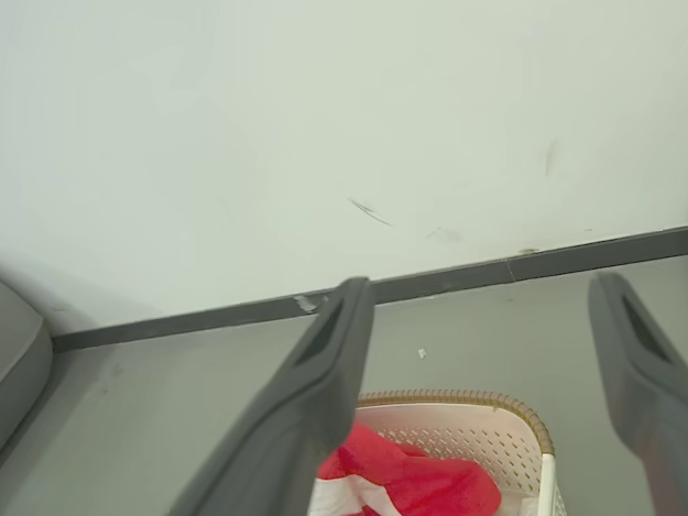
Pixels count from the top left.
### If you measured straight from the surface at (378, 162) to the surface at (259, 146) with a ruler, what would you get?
152 millimetres.

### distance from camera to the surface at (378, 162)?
668 millimetres.

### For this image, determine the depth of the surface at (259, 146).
711 millimetres.

